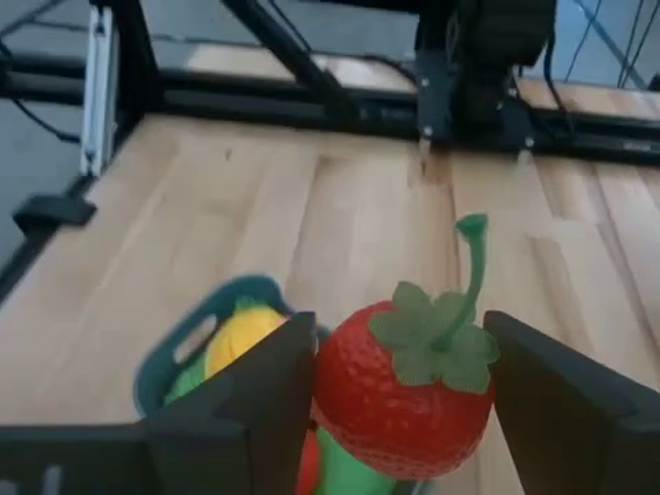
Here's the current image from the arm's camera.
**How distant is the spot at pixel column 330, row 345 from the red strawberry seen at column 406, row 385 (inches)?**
roughly 0.8 in

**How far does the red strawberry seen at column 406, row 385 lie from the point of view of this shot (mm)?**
roughly 89 mm

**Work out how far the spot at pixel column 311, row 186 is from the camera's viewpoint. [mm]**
roughly 431 mm

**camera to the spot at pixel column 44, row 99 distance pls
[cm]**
roughly 51.4 cm

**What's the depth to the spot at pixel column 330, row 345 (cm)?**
roughly 10.0 cm

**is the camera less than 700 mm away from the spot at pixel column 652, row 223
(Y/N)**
Y

